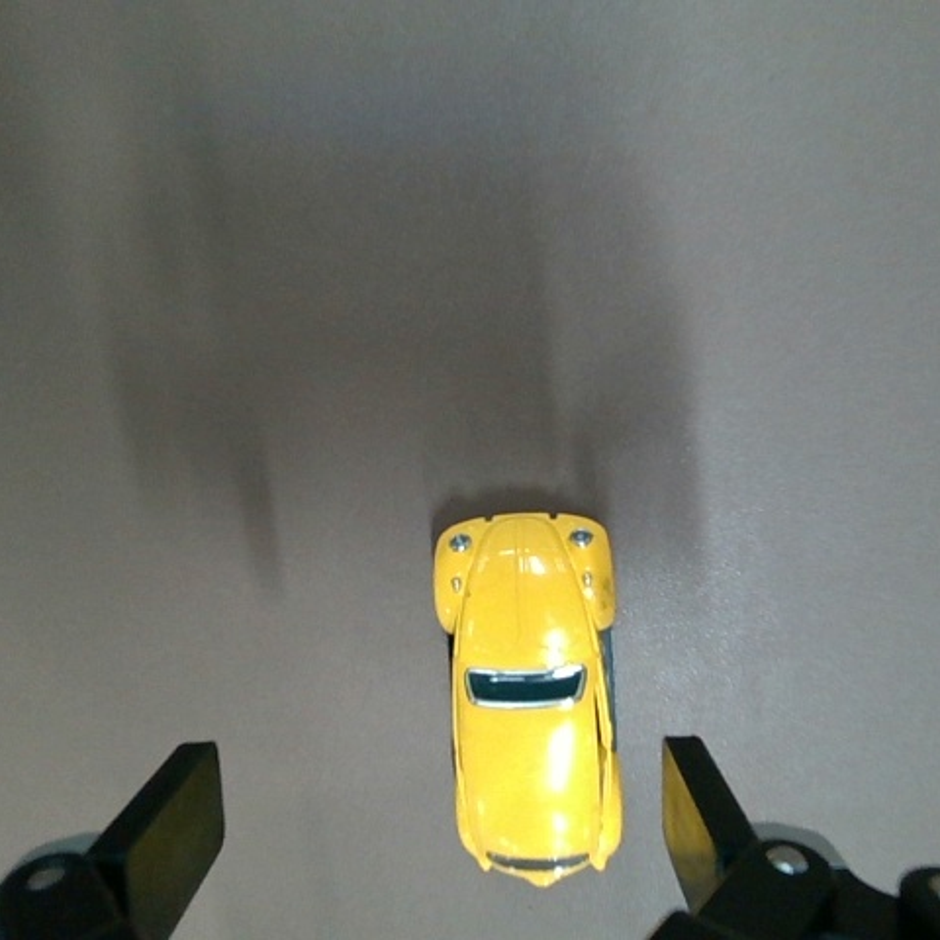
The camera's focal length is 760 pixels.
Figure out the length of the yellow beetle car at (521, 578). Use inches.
3.6 inches.
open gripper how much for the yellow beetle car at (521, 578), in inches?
1.5 inches.
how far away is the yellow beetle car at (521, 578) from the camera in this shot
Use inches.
7.1 inches.
